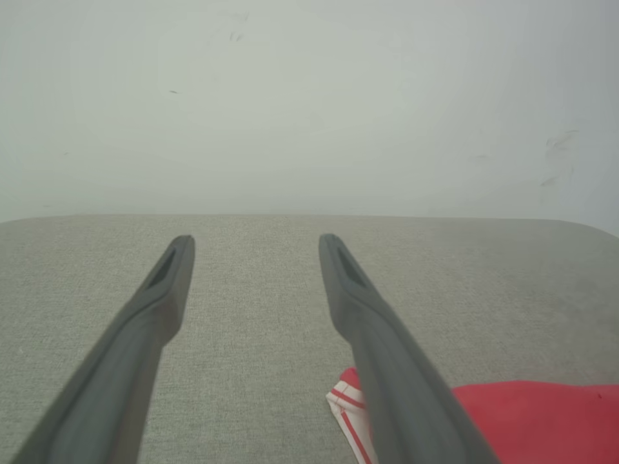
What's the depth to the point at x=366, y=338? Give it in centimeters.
7.4 cm
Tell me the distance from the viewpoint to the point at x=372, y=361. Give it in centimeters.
7.0 cm
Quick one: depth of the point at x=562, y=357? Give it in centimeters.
31.8 cm
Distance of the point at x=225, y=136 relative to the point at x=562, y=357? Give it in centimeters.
56.0 cm
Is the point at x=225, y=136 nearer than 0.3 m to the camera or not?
no
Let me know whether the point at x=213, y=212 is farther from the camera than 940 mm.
no
